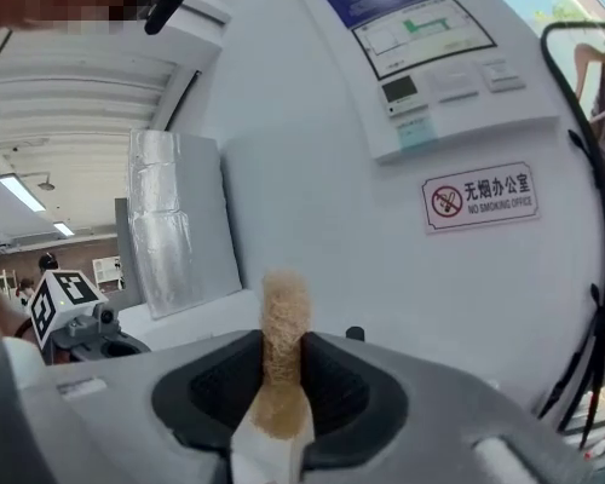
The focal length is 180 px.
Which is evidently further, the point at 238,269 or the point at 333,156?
the point at 238,269

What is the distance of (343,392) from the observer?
2.58 inches

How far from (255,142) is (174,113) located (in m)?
1.314

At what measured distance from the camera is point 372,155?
374 millimetres

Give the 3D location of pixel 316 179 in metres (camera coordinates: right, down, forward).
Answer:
(0.041, -0.177, 0.502)

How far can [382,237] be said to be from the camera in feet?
1.382

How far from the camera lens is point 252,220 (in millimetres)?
677

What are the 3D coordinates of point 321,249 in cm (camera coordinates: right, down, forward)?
(5.4, 2.3, 52.2)

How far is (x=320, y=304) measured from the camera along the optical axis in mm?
546

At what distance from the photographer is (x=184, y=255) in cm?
55.8

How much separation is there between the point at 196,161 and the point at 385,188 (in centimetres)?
68.6

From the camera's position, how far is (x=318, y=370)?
82 millimetres

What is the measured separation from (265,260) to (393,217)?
0.454 metres

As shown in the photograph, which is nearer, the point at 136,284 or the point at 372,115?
the point at 372,115

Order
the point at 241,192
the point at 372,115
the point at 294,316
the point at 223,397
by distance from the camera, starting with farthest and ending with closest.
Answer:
the point at 241,192 → the point at 372,115 → the point at 294,316 → the point at 223,397

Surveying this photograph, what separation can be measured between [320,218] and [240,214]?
1.224 ft

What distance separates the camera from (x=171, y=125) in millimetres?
1236
